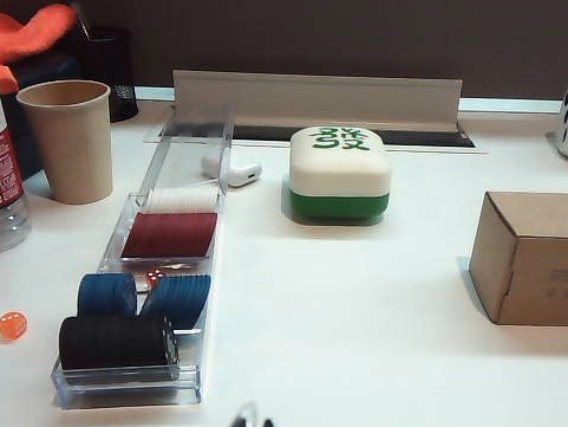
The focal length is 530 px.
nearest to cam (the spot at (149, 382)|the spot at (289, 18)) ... the spot at (149, 382)
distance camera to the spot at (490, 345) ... 33 cm
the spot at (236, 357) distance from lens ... 32 cm
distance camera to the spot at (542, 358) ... 32 cm
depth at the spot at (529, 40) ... 68 cm
